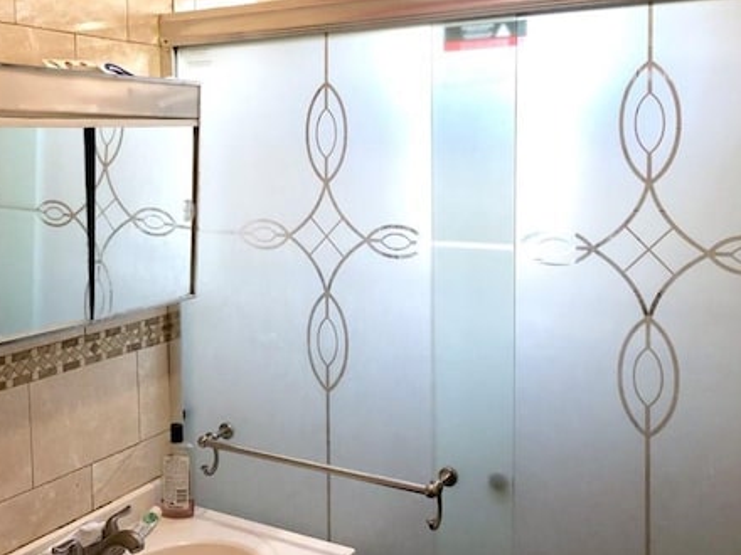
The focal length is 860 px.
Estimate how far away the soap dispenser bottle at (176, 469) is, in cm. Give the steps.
Edges: (178, 420), (178, 518)
Actual size ≈ 21.9 cm
Size in the image = 518 - 420 = 98 px
Distance from the camera = focal length * actual size / size in the image = 860 * 21.9 / 98 = 192.2 cm
